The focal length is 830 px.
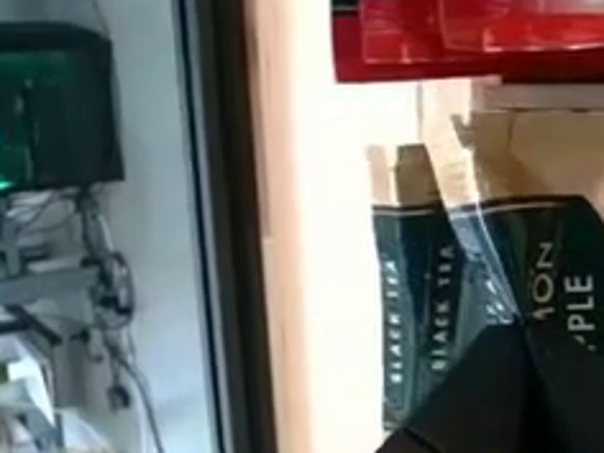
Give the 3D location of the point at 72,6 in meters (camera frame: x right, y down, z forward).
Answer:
(-0.605, -0.597, 2.386)

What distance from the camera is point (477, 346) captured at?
9.5cm

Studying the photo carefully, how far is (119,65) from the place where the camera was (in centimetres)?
220.1

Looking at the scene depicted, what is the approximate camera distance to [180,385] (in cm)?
211.2

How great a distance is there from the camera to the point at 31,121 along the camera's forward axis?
2.16m

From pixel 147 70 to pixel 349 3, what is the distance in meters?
2.02

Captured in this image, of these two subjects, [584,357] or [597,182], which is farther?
[597,182]

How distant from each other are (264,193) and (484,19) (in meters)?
0.20

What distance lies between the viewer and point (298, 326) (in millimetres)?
306

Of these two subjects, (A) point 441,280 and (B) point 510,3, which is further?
(A) point 441,280

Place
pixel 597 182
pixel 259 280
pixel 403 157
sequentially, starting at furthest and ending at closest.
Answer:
pixel 259 280 → pixel 403 157 → pixel 597 182

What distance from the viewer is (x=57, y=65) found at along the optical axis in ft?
7.04

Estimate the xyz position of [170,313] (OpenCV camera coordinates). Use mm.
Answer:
(-307, 212, 2104)

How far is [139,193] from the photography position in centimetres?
216.9

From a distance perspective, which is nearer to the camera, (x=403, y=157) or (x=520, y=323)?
(x=520, y=323)

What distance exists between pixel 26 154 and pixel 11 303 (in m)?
0.55

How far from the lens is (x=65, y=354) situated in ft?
8.76

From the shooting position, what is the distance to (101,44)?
218.6cm

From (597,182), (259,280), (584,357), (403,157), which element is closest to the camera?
(584,357)

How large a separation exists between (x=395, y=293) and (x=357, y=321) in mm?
134

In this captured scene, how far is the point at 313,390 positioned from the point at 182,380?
6.045 feet

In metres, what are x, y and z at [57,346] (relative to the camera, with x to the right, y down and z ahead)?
(-0.725, 0.367, 2.696)

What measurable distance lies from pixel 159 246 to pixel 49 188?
33.7cm
